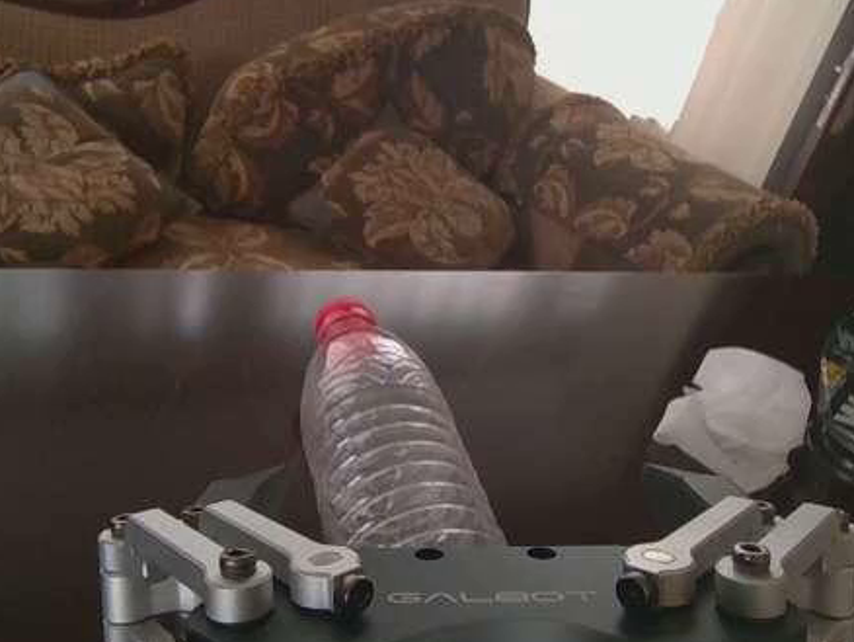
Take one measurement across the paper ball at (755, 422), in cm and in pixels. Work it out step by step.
Physical span ≈ 6.5 cm
Opposite edges: (691, 386), (796, 446)
Apparent span = √((796 − 691)² + (446 − 386)²) = 121 px
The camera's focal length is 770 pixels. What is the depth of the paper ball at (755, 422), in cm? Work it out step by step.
Distance from the camera = focal length × physical span / apparent span = 770 × 6.5 / 121 = 41.4 cm
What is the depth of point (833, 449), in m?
0.484
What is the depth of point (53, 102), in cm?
121.4
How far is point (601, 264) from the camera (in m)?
1.438
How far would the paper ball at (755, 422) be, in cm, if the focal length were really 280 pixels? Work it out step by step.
Distance from the camera = focal length × physical span / apparent span = 280 × 6.5 / 121 = 15.0 cm
